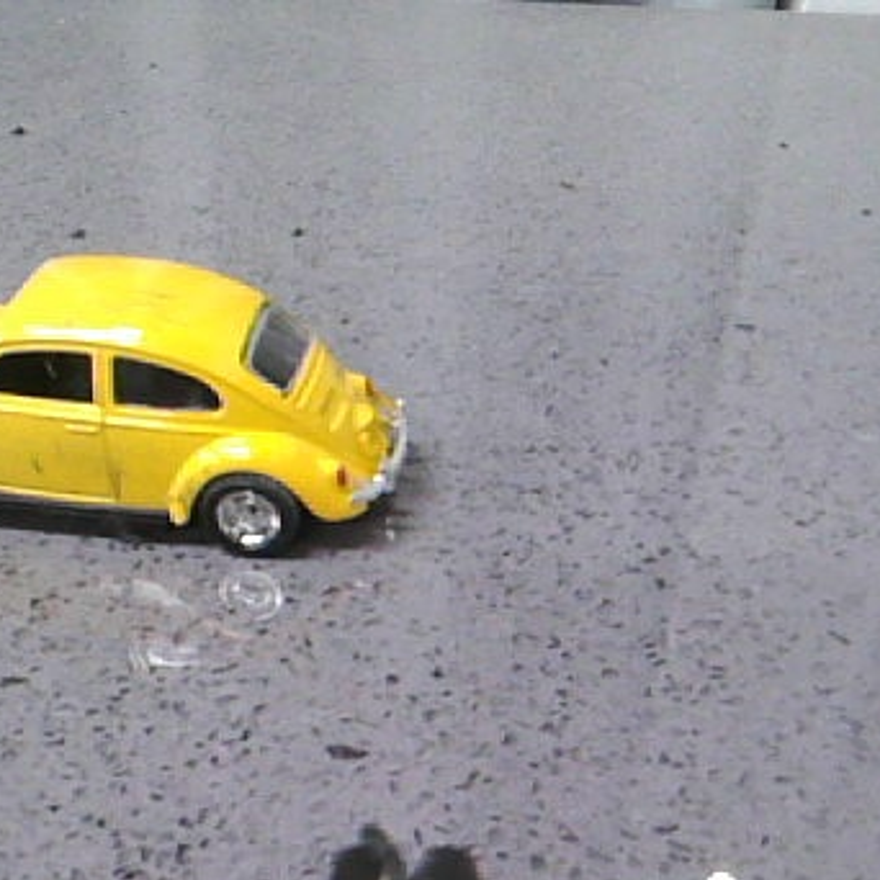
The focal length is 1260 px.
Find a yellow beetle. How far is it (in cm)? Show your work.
Position in the image: (132, 384)
Edge pixels: (98, 504), (125, 259)
Span in the image = √((125 − 98)² + (504 − 259)²) = 246 px
Real span ≈ 4.6 cm
Depth = focal length × real span ÷ span in the image = 1260 × 4.6 ÷ 246 = 23.6 cm
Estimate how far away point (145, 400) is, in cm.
22.1
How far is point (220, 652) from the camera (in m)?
0.211
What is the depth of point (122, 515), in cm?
23.6
